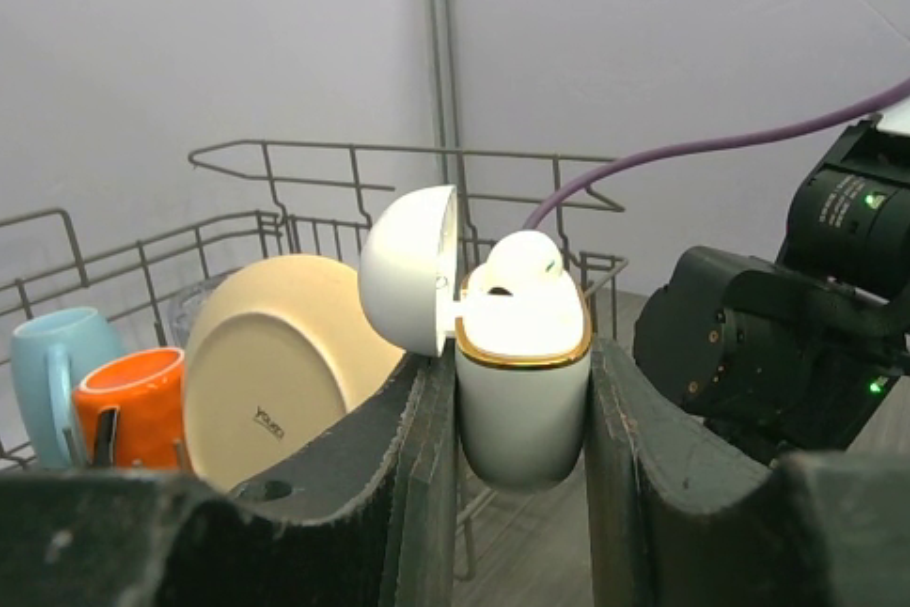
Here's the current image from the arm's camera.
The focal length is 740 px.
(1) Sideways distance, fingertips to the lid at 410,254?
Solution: 1.7 cm to the left
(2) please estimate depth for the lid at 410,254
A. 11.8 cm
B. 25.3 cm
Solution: A.
